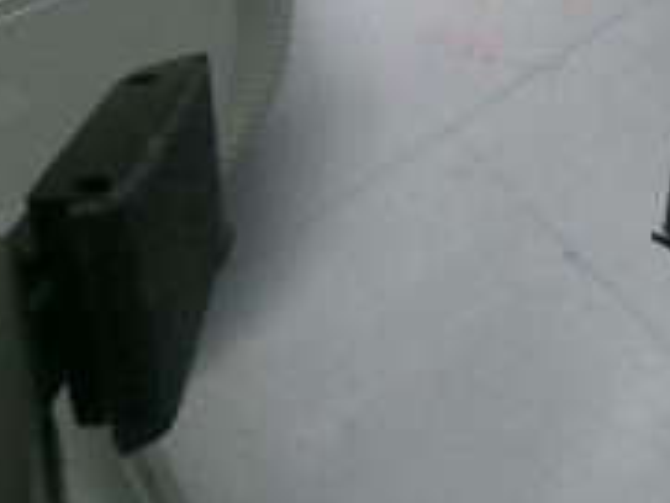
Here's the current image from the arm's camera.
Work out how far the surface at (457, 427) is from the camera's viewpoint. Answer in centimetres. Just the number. 16
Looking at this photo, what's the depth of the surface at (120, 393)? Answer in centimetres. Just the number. 9
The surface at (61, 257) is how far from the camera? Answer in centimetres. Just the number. 8
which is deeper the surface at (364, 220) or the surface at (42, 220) surface at (364, 220)
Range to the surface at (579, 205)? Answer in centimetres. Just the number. 18
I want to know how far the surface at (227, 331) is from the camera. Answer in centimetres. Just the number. 17
